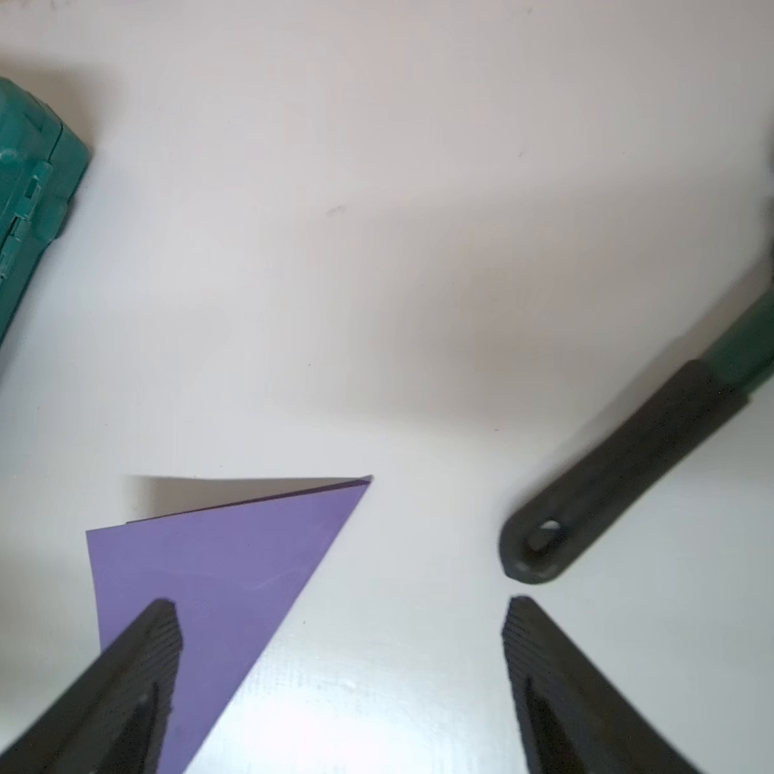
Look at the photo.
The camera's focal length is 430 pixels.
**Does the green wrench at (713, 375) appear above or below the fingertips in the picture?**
above

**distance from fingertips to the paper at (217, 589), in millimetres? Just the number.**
143

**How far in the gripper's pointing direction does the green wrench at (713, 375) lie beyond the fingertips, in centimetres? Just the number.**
9.1

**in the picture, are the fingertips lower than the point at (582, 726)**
no

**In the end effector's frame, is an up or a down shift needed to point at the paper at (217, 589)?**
down

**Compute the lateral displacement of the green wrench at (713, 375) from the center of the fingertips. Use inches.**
5.9 to the right

